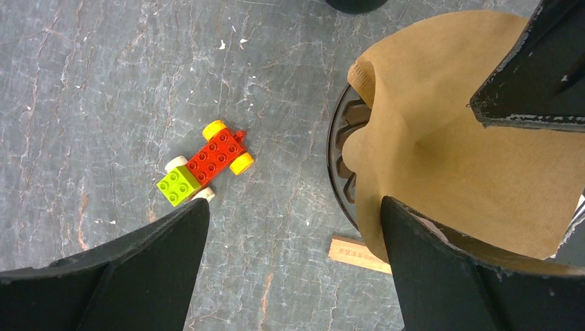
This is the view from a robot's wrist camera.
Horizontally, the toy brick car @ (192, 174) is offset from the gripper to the left.
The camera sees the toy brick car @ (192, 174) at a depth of 33 centimeters.
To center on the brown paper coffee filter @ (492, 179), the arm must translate right.
